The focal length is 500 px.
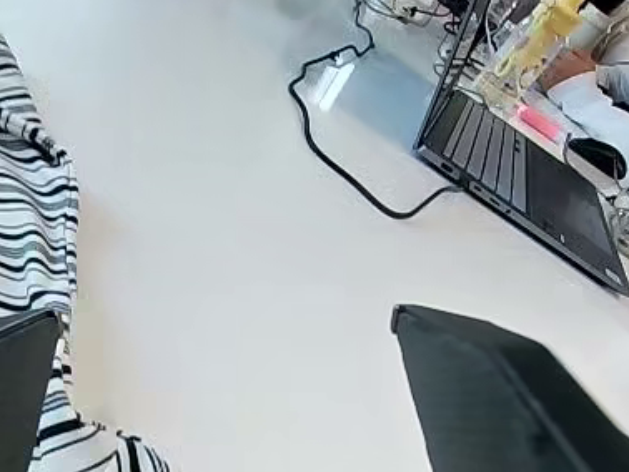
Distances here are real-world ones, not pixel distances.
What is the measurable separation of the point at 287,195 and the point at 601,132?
3.609ft

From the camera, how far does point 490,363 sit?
0.241ft

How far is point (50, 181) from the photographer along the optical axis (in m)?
0.23

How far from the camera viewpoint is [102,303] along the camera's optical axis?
20.5cm

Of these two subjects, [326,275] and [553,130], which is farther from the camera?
[553,130]

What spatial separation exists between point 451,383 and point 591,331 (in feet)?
1.44

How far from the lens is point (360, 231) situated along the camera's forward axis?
14.84 inches

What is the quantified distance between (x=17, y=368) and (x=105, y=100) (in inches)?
11.09

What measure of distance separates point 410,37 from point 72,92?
2.745 ft

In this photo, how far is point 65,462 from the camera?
5.68 inches

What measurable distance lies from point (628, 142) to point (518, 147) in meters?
0.58

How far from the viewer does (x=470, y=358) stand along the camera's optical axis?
0.255 ft

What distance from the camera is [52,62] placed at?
0.32 metres

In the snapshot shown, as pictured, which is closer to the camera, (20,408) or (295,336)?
(20,408)

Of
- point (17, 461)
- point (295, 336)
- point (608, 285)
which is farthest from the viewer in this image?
point (608, 285)

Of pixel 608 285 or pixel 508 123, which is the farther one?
pixel 508 123

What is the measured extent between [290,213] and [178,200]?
8.4cm

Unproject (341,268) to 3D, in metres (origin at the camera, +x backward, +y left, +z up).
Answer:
(-0.329, -0.017, -0.021)

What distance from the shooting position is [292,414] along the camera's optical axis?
0.22 m

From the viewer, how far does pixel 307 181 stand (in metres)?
0.39

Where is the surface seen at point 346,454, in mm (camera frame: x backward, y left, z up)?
(-223, -15, -98)

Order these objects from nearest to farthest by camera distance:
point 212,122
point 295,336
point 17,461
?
point 17,461 → point 295,336 → point 212,122

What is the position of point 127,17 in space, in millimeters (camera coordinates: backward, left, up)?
(-434, 160, 186)
